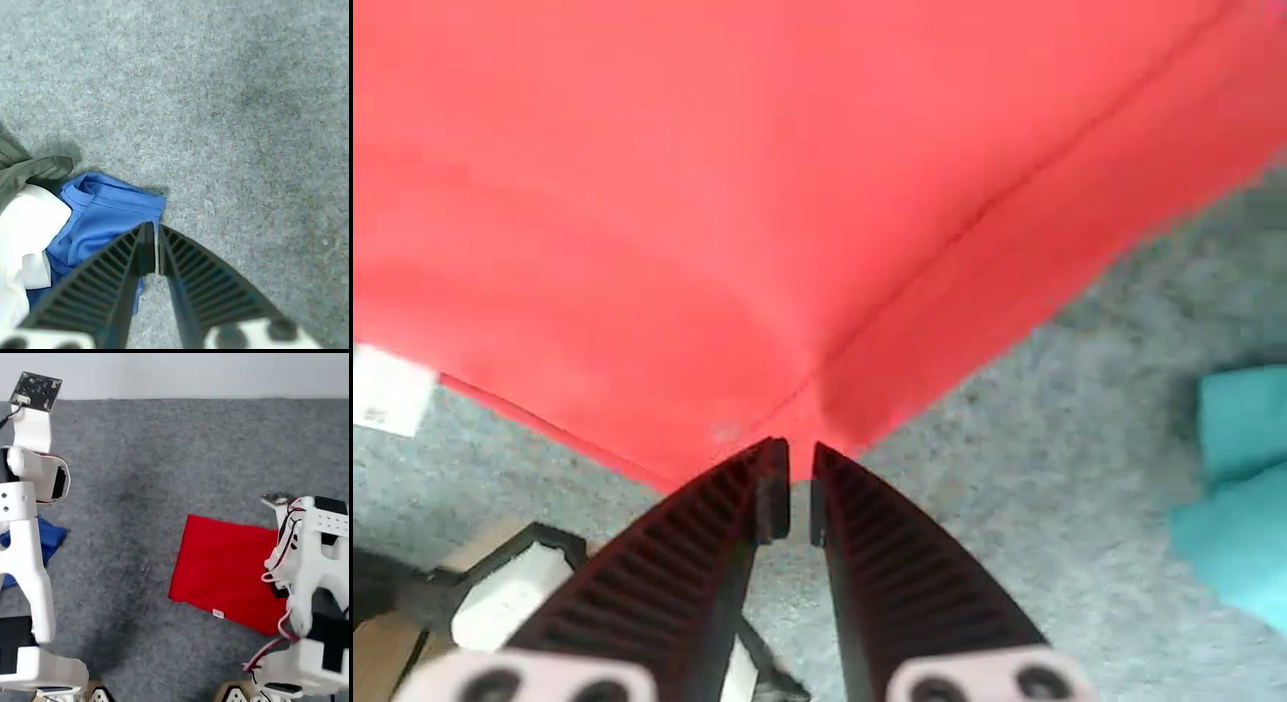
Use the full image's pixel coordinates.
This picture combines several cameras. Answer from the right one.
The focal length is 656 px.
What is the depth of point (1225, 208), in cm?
12.2
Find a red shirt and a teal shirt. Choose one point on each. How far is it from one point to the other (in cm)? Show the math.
Red shirt: at (760, 188), depth ≈ 13.4 cm
Teal shirt: at (1241, 485), depth ≈ 13.5 cm
Difference across the image ≈ 11.5 cm
Depth difference = 13.5 − 13.4 = 0.1 cm
Straight-line distance = √(difference across the image² + depth difference²) = √(11.5² + 0.1²) = 11.5 cm
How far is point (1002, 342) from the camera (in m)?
0.15
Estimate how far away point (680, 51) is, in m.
0.12
